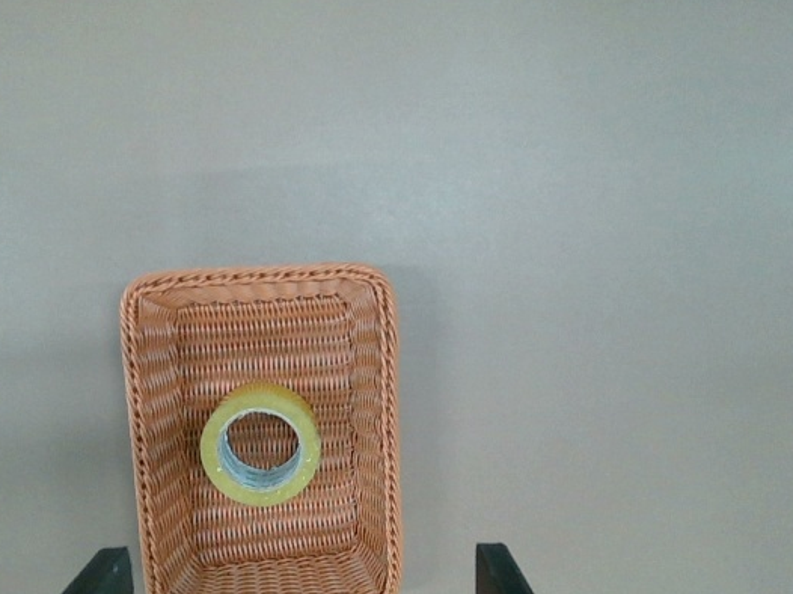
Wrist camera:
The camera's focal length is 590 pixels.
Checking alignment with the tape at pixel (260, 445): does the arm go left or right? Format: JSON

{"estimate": "left"}

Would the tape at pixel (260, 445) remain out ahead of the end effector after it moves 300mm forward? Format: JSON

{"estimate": true}

